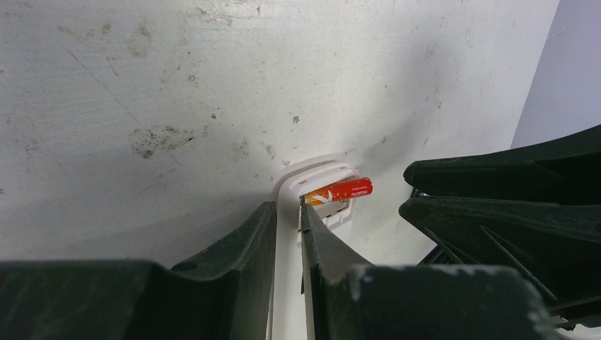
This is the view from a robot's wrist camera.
Input: Distance of the red-orange battery near column 349, row 189 from the gripper fingertips?
Output: 38 mm
